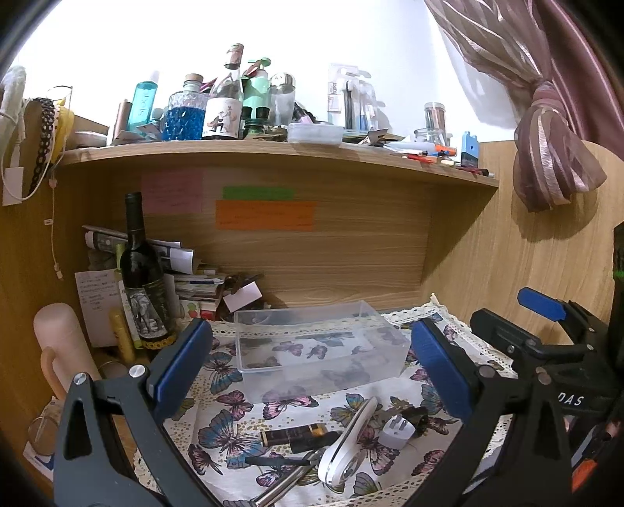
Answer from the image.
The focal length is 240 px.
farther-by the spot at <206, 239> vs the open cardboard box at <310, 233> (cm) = No open cardboard box visible.
farthest of the spot at <350, 333> and the butterfly cloth at <230, 433> = spot at <350, 333>
cluttered shelf in view = Yes.
the spot at <373, 324> depth (from camera) (cm) = 43.4
the dark wine bottle at <142, 273> → the spot at <307, 108> length (cm) = 45.4
